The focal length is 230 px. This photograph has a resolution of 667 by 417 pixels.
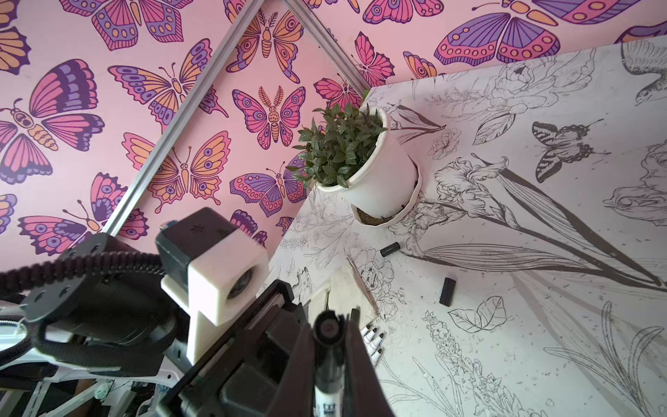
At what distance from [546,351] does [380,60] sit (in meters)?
0.66

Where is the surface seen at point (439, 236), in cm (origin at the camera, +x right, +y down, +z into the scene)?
(17.9, 5.0, 37.1)

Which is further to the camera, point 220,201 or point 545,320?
point 220,201

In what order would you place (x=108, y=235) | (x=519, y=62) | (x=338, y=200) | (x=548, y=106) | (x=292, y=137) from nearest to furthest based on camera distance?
(x=108, y=235) → (x=548, y=106) → (x=519, y=62) → (x=338, y=200) → (x=292, y=137)

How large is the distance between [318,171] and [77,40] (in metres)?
0.58

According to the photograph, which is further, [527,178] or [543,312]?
[527,178]

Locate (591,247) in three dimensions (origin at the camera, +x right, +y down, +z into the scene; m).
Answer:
(0.279, 0.044, 0.247)

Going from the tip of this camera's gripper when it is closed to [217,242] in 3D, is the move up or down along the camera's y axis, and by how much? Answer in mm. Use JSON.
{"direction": "up", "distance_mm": 33}

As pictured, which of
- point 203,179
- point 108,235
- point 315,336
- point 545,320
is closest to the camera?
point 315,336

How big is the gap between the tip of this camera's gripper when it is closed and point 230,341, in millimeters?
92

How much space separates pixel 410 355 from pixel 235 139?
24.82 inches

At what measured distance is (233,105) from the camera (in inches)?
25.47

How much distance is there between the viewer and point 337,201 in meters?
0.61

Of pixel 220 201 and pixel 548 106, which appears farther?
pixel 220 201

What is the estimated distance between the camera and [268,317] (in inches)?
6.44

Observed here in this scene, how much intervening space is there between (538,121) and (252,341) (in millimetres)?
449

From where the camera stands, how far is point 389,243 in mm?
434

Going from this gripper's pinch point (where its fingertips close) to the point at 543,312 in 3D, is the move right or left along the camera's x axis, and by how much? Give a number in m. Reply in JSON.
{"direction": "right", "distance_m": 0.234}

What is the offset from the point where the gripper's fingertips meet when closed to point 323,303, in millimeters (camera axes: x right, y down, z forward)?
(-6, 140, 381)

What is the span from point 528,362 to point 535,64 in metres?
0.41

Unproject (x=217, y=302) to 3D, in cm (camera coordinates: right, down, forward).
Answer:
(-4.7, 4.0, 10.1)

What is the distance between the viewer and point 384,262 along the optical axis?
42.6 cm

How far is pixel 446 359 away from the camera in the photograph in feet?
0.96

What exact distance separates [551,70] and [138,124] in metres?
0.83

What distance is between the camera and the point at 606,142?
27.7 centimetres

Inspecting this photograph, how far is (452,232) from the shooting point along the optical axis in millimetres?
360

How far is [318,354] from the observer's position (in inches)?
3.25
